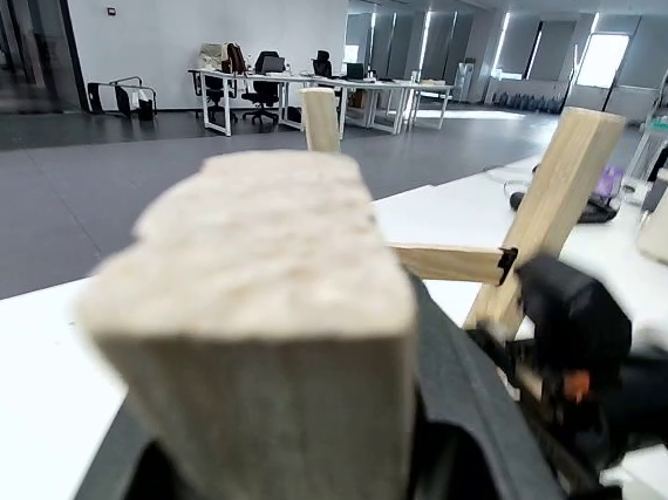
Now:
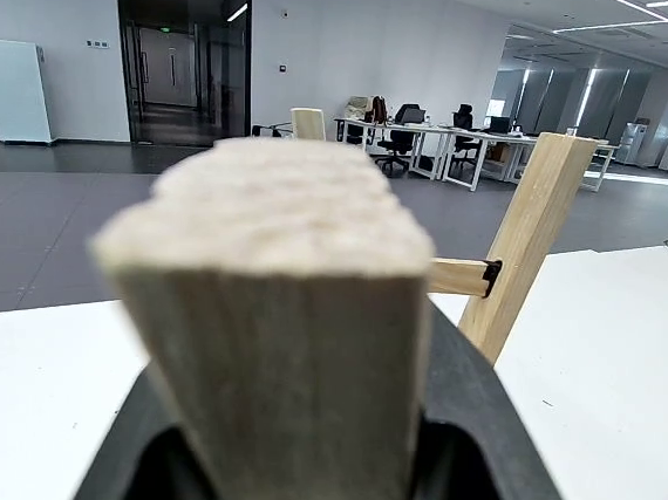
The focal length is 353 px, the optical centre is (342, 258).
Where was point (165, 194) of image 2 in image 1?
on the gripper
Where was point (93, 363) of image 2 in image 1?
out of view
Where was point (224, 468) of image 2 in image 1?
on the gripper
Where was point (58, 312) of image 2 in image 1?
out of view
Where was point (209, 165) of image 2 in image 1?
on the gripper
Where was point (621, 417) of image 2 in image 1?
hidden
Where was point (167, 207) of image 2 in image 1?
on the gripper
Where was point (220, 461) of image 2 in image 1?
on the gripper
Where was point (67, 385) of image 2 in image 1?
out of view
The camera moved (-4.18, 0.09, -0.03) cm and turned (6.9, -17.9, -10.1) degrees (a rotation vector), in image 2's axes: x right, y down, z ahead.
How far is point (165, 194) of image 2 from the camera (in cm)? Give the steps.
Same point in image 1: it moves with the camera, so can't triangulate
Depth by eye: about 5.4 cm
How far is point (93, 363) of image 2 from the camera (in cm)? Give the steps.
Same point in image 1: out of view, so can't triangulate
Depth by eye: about 32.5 cm
